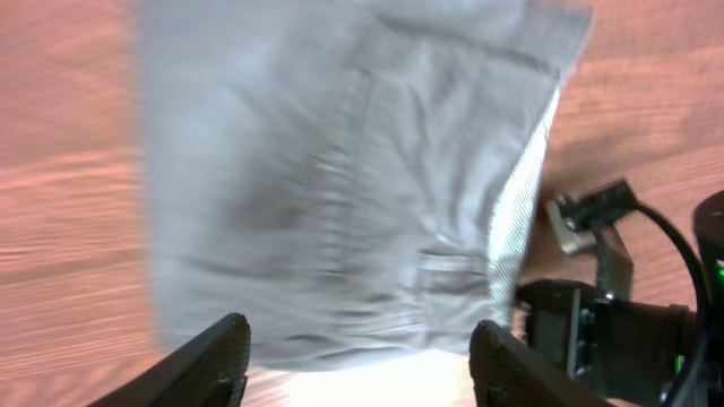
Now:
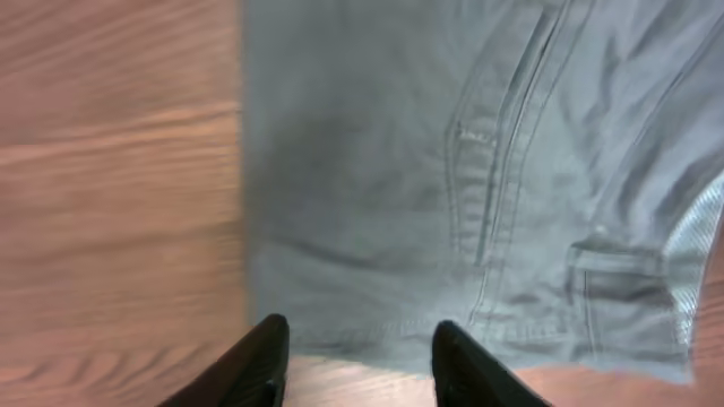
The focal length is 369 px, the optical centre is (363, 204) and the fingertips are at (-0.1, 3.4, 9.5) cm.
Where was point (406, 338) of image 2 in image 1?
[290, 338]
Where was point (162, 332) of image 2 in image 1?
[80, 355]
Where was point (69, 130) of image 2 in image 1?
out of view
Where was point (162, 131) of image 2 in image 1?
[75, 171]
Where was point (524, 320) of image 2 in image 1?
[383, 315]
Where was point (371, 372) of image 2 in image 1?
[264, 371]
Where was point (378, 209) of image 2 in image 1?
[255, 228]
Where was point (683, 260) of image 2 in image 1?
[505, 259]
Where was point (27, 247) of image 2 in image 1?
out of view
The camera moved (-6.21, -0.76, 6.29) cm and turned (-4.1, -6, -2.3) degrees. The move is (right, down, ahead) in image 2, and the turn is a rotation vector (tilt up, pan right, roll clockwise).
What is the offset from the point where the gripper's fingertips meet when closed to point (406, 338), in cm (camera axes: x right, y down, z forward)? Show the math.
Same point in image 1: (290, 338)
Lens distortion: small
With the camera's turn undone = (290, 338) rotated by (4.1, 6, 2.3) degrees = (326, 305)
Parallax in x = 326 - 406 = -80 px
Pixels from centre = 326 - 363 = -37 px
Depth = (focal length × move right - pixels from centre × move ahead) / parallax = (369 × (-6.21) - (-37) × 6.29) / (-80) = (-2291.49 - (-232.73)) / (-80) = -2058.76 / (-80) = 25.7 cm
Right of the camera = (x - centre x) × depth / focal length = (406 - 363) × 25.7 / 369 = 3.0 cm
Down from the camera = (y - centre y) × depth / focal length = (338 - 204) × 25.7 / 369 = 9.3 cm
From the fingertips = (right, down, depth) - fingertips = (3.0, 9.3, 25.7) - (-0.1, 3.4, 9.5) = (3.1, 5.9, 16.2) cm
Between the fingers? no
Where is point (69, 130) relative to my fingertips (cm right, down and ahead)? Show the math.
Same point in image 1: out of view, so can't triangulate
Depth ≈ 21.8 cm
Right of the camera ≈ -17.6 cm
Down from the camera ≈ -4.4 cm
From the fingertips = (right, down, depth) - fingertips = (-17.6, -4.4, 21.8) - (-0.1, 3.4, 9.5) = (-17.5, -7.8, 12.3) cm
Between the fingers? no
